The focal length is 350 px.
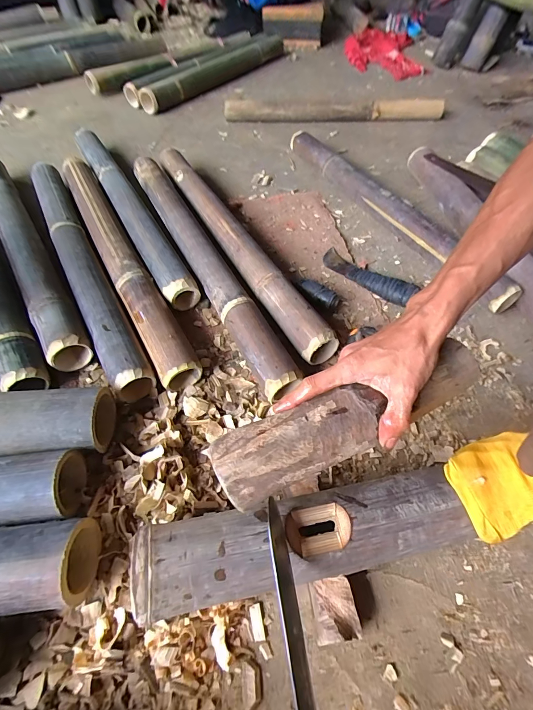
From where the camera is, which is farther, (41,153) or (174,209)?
(41,153)

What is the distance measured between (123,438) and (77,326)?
18.3 cm

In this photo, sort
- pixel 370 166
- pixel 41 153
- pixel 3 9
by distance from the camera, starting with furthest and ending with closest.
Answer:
1. pixel 3 9
2. pixel 41 153
3. pixel 370 166

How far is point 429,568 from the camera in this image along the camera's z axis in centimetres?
40.4

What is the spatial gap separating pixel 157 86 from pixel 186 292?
0.875m

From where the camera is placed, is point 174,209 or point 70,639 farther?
point 174,209

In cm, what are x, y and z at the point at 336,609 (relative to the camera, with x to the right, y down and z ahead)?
(7.1, 25.6, 35.1)

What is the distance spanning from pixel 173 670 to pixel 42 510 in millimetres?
204

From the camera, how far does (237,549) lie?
312 mm

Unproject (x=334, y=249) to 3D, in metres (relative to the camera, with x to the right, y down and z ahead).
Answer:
(0.136, -0.210, 0.695)

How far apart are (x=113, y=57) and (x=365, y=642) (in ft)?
6.118

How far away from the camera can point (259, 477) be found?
0.292 metres

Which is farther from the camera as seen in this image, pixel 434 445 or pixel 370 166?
pixel 370 166

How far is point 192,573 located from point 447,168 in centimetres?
86.9

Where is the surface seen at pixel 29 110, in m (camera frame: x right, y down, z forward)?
(-0.730, -0.755, 1.078)

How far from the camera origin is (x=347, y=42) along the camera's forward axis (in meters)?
1.192

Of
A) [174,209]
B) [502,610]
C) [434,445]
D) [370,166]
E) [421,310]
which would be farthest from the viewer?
[370,166]

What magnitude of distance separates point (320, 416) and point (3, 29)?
212.5 cm

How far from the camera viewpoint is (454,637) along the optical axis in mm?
370

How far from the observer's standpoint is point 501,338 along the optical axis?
1.909 ft

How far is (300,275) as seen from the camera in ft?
2.161

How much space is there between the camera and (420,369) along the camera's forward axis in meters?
0.294

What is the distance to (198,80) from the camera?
1112 millimetres
